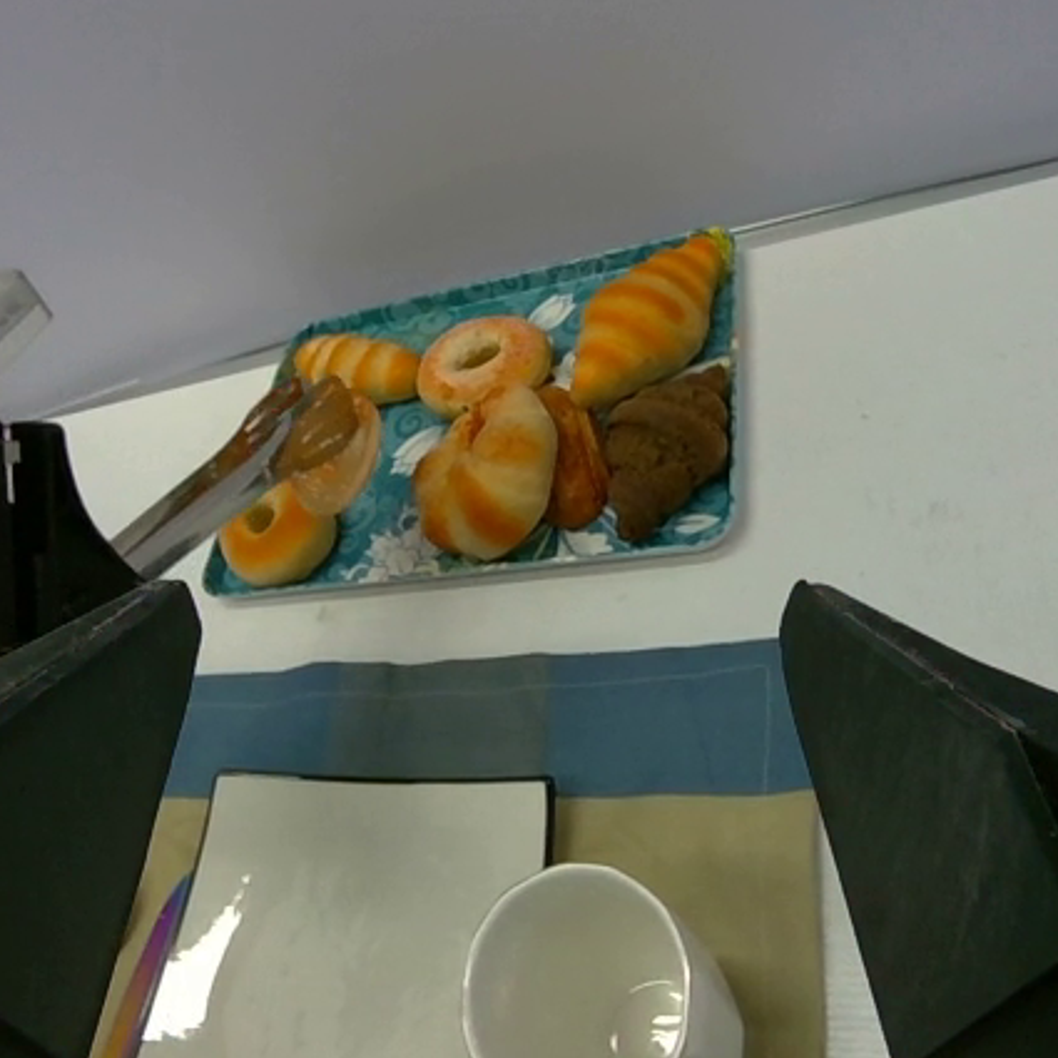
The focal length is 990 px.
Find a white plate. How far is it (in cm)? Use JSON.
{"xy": [337, 904], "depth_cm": 49.2}
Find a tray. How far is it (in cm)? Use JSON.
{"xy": [382, 548], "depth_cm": 64.5}
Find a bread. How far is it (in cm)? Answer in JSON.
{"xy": [648, 319], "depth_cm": 60.2}
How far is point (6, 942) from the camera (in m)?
0.091
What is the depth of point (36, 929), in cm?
9.8
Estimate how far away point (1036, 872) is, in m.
0.079
